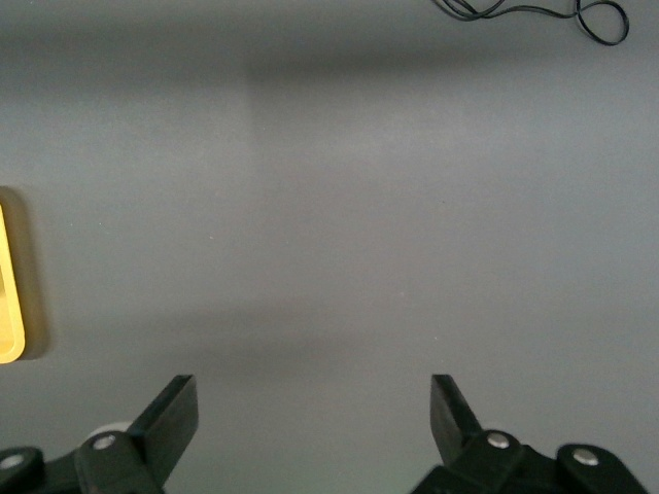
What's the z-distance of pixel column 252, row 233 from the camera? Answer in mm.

roughly 579 millimeters

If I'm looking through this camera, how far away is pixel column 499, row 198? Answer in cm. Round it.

roughly 57 centimeters

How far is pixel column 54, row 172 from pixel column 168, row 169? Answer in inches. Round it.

roughly 7 inches

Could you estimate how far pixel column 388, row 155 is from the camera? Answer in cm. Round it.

roughly 56 centimeters

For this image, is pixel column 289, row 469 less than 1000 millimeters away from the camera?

yes

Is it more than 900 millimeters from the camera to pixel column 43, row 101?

no

